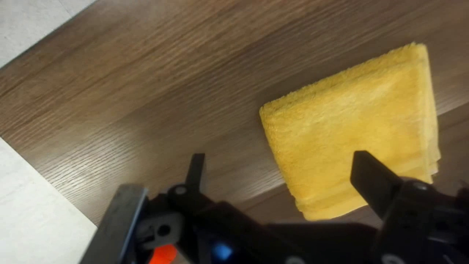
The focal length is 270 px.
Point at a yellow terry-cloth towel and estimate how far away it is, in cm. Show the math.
Position in the image: (365, 109)
Edges: (278, 164), (434, 108)
Size in the image = √((434 − 278)² + (164 − 108)²) = 166 px
Actual size ≈ 17.8 cm
Depth = focal length × actual size ÷ size in the image = 270 × 17.8 ÷ 166 = 29.0 cm
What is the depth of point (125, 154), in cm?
32.4
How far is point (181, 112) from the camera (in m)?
0.302
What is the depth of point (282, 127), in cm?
29.2
